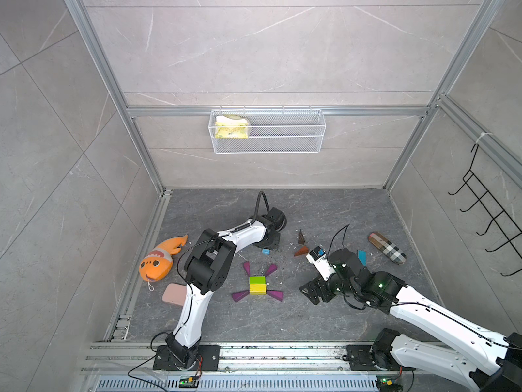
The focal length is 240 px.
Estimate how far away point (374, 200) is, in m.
1.191
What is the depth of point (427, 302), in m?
0.495
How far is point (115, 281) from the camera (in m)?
0.899
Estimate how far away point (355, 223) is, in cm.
109.4
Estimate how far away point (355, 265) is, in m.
0.584
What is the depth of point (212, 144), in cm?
92.8
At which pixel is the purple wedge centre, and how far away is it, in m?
(279, 295), 0.865 m
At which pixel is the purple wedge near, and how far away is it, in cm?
(237, 296), 85.8 cm
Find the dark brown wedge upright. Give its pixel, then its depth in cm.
(301, 240), 100.4 cm
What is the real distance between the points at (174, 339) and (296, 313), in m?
0.408
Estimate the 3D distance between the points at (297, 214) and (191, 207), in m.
0.512
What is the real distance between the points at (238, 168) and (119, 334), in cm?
81.5
